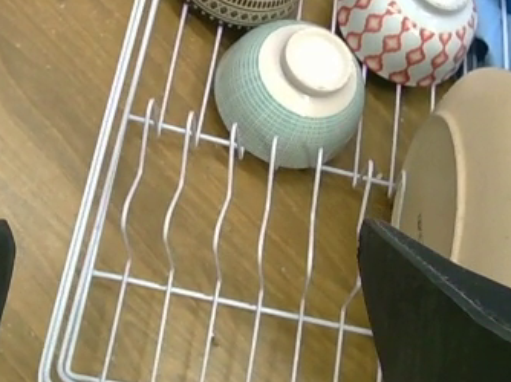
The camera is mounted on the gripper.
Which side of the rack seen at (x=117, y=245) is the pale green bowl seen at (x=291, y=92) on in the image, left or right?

right

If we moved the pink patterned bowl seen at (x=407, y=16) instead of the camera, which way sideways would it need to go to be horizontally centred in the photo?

left

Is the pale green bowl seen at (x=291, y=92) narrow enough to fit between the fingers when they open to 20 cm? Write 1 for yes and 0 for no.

1

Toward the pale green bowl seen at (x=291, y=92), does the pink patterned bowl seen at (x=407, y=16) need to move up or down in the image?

down

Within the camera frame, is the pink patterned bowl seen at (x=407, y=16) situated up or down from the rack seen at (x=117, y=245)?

up

